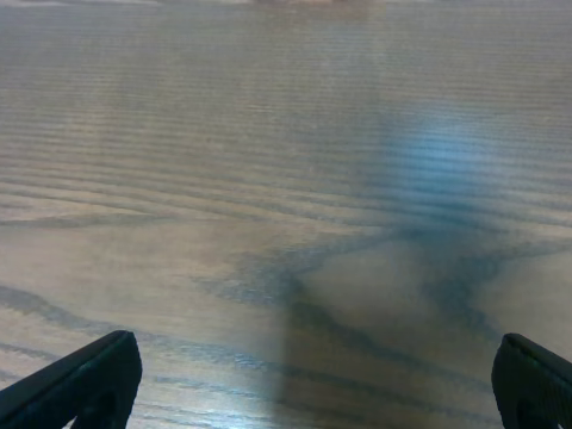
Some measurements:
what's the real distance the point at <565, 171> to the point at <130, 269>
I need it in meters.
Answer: Roughly 0.247 meters.
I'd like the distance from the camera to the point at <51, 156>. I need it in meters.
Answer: Roughly 0.260 meters.
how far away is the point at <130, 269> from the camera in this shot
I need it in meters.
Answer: Roughly 0.218 meters.
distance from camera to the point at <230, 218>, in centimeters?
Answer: Roughly 22.2 centimeters.
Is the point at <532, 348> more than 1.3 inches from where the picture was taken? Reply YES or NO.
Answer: YES.
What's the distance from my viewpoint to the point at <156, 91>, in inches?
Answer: Roughly 10.7 inches.
